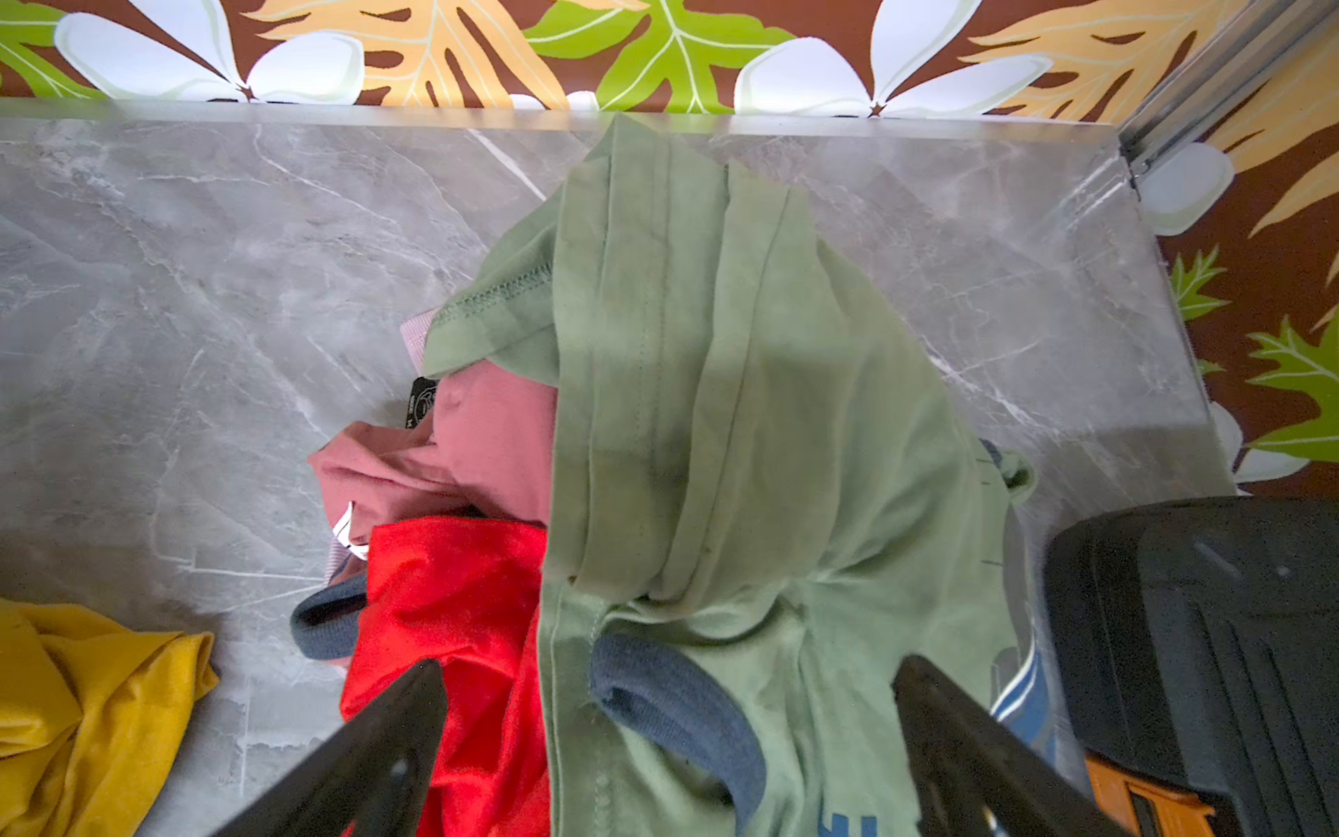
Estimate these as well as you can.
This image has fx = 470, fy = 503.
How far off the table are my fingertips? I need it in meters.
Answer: 0.175
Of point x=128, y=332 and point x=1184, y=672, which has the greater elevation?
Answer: point x=1184, y=672
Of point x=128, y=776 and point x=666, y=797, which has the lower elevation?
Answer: point x=128, y=776
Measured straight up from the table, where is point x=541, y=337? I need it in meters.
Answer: 0.115
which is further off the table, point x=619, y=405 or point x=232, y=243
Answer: point x=619, y=405
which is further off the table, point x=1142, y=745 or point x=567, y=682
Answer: point x=567, y=682
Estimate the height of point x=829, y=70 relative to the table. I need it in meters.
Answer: 0.017
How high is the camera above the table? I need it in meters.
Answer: 0.280
